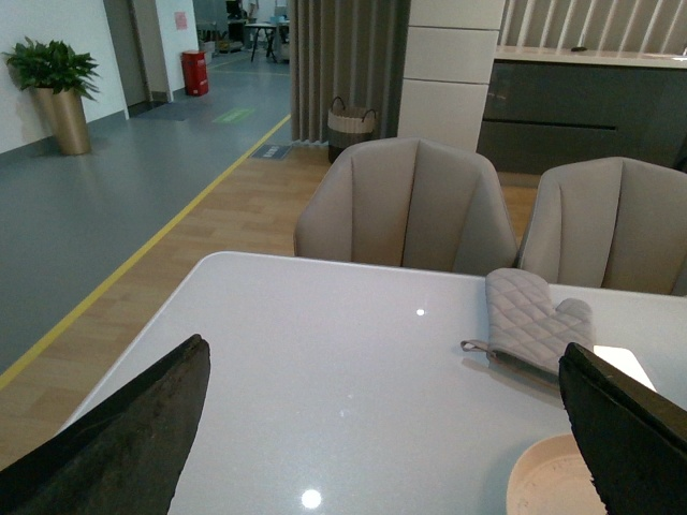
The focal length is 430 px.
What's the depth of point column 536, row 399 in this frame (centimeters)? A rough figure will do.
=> 52 centimeters
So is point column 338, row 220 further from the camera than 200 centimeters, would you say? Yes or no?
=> no
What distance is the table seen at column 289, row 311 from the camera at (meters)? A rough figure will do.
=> 0.69 meters
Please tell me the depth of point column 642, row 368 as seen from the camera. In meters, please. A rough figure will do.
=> 0.58 meters
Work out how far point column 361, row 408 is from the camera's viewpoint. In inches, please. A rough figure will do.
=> 20 inches
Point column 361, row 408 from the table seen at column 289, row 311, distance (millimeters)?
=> 226 millimeters
